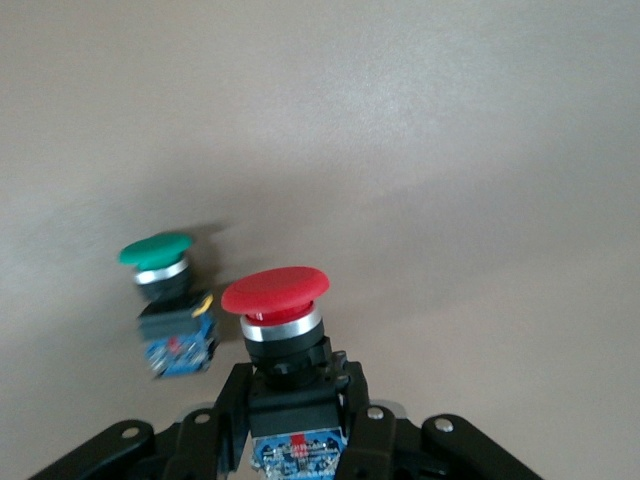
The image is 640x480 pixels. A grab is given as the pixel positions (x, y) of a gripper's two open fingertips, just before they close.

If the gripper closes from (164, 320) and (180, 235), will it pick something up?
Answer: No

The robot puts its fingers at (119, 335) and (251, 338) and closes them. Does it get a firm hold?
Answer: Yes

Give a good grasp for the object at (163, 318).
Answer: [[133, 305], [228, 291]]

